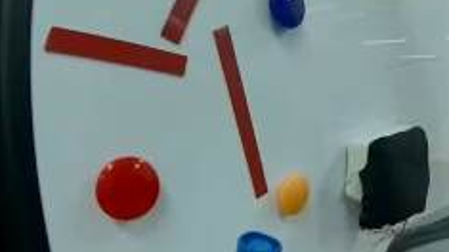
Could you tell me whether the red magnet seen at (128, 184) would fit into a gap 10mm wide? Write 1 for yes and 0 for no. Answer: 0
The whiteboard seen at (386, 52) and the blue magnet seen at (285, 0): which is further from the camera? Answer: whiteboard
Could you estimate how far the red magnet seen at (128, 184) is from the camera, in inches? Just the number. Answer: 5
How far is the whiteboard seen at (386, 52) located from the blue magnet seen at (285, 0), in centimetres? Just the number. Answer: 16
